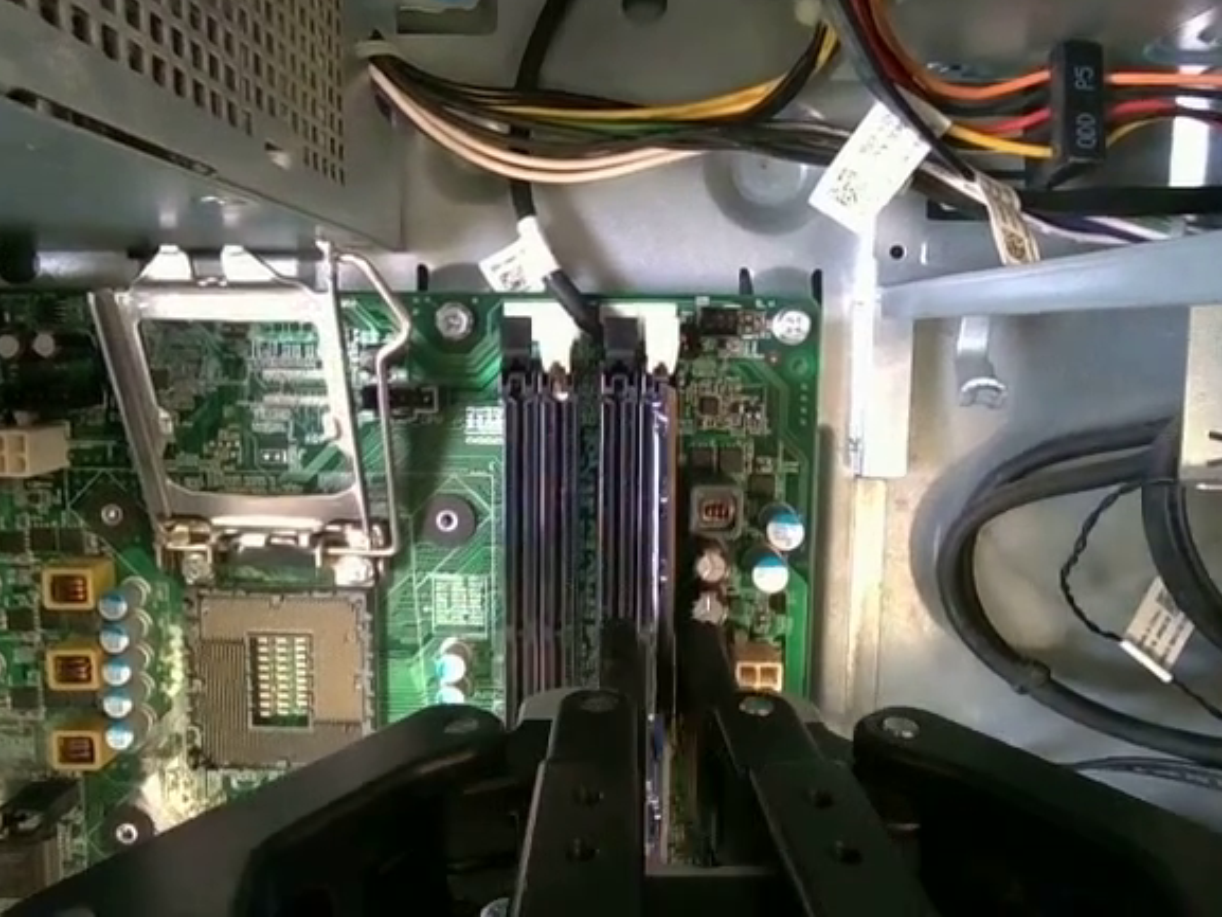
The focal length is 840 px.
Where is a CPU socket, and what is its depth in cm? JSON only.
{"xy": [282, 674], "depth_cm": 18.8}
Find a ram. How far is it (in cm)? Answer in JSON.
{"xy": [657, 536], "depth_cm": 16.6}
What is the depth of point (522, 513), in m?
0.173
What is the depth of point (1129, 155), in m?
0.181
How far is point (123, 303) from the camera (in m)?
0.157
